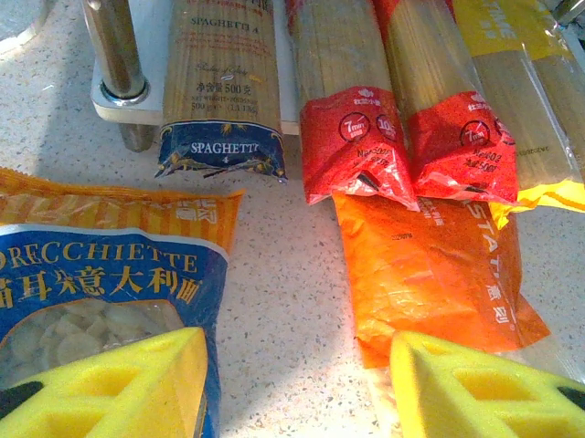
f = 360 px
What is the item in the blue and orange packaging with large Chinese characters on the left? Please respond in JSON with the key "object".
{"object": "bag of orecchiette pasta"}
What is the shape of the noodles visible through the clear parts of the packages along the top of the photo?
Long, thin and straight
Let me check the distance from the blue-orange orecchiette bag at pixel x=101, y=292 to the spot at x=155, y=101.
13.1 centimetres
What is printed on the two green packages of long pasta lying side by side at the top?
The two matching packages of long pasta side by side are red, not green, and they are printed with a "7min" mark.
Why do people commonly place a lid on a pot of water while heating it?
A lid traps heat and steam, so the water comes to a boil more quickly.
